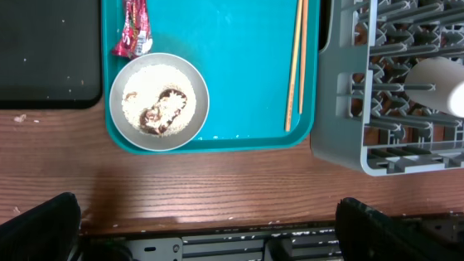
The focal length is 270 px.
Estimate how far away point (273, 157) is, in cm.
42.0
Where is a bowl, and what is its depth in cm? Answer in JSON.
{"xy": [153, 143], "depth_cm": 34.2}
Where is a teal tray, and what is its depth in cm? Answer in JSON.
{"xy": [221, 4], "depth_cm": 37.8}
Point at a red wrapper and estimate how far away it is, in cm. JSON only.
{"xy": [135, 44], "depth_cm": 31.9}
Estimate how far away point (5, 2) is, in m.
0.320
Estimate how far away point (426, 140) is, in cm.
45.7
